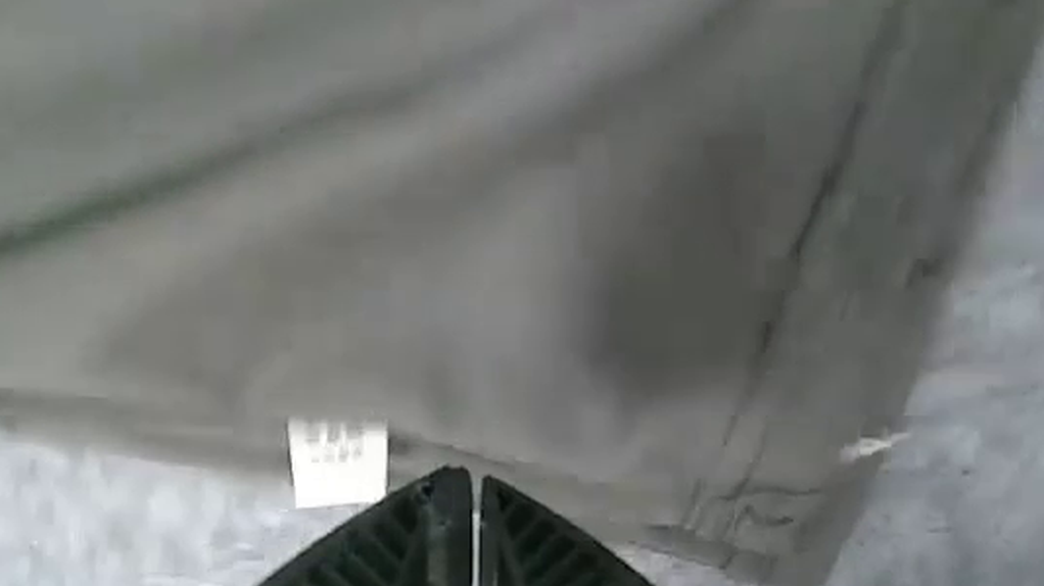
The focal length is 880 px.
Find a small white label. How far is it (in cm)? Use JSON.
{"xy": [339, 459], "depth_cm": 16.6}
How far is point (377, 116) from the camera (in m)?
0.140
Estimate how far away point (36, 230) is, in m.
0.149
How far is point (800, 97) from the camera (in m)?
0.138
